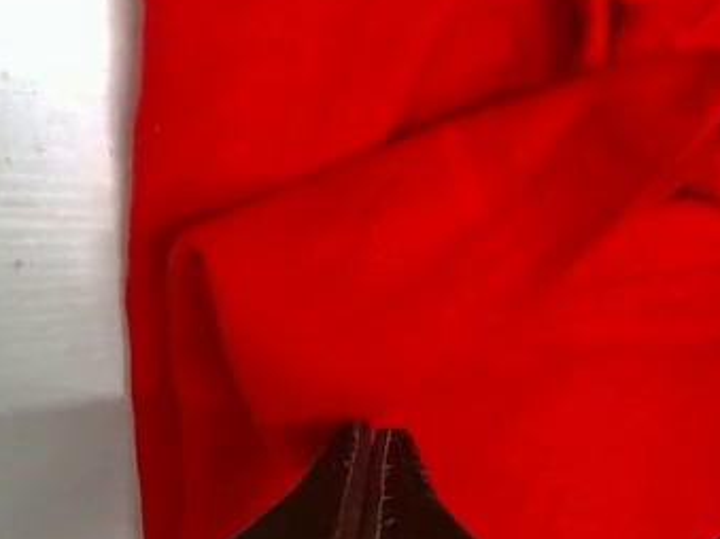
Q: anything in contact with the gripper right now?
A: maybe the fabric, can't tell for sure
Q: As seen in the photo, which lies farther from the camera: pixel <517, 73> or pixel <245, 264>? Reply in plain English.
A: I think pixel <517, 73>.
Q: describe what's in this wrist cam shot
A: A rumpled red cloth covers most of a white surface, with the dark gripper tips showing at the bottom edge.
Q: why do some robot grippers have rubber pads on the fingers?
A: Rubber adds friction, so objects are less likely to slip out.
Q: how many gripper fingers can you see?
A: Two gripper fingers are visible, side by side.
Q: does the red cloth seen at <466, 259> exceed 100 millimeters in distance from the camera
Reply YES or NO.
A: YES.
